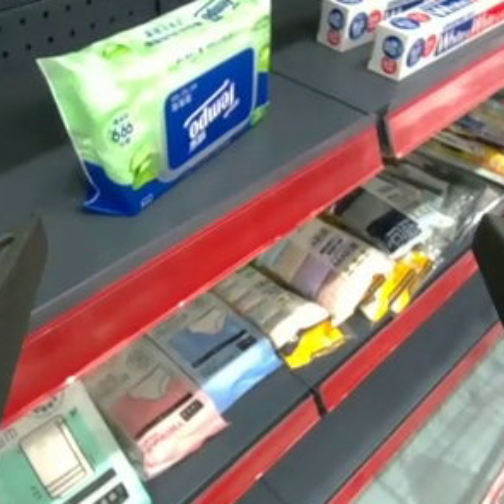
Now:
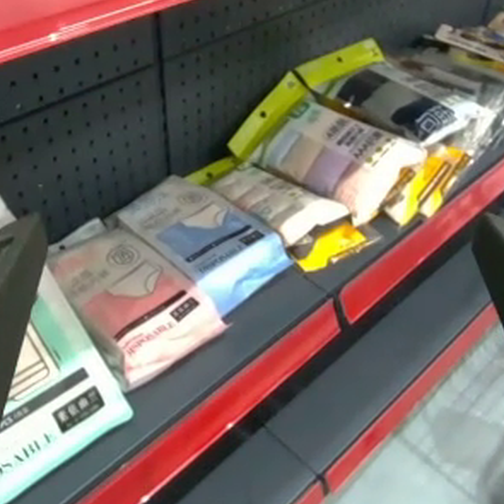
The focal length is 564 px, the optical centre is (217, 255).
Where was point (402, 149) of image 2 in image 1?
[374, 259]
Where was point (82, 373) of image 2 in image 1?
[111, 472]
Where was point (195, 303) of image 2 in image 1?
[200, 404]
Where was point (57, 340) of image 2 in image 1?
[90, 445]
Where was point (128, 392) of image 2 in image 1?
[147, 481]
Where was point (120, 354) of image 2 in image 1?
[140, 451]
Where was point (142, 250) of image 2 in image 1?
[156, 355]
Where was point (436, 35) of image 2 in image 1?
hidden
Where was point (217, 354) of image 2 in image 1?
[219, 447]
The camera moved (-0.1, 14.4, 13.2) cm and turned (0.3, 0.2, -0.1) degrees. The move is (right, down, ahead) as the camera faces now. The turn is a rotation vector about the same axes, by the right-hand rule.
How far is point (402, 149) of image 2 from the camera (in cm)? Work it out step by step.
Match in image 1: (374, 259)
Lens distortion: small
With the camera's turn undone = (374, 259) rotated by (-0.3, -0.2, 0.1) degrees = (372, 262)
Shift in y = 262 - 149 = 113 px
Pixels from centre = 262 - 255 = 7 px
Depth = (focal length * move down - pixels from centre * move ahead) / shift = (564 * 14.4 - 7 * 13.2) / 113 = (8121.6 - 92.4) / 113 = 8029.2 / 113 = 71.1 cm
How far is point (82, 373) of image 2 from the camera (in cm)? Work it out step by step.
Match in image 1: (111, 472)
Lens distortion: small
With the camera's turn undone = (111, 472) rotated by (-0.3, -0.2, 0.1) degrees = (108, 475)
Shift in y = 475 - 373 = 102 px
Pixels from centre = 475 - 255 = 220 px
Depth = (focal length * move down - pixels from centre * move ahead) / shift = (564 * 14.4 - 220 * 13.2) / 102 = (8121.6 - 2904) / 102 = 5217.6 / 102 = 51.2 cm
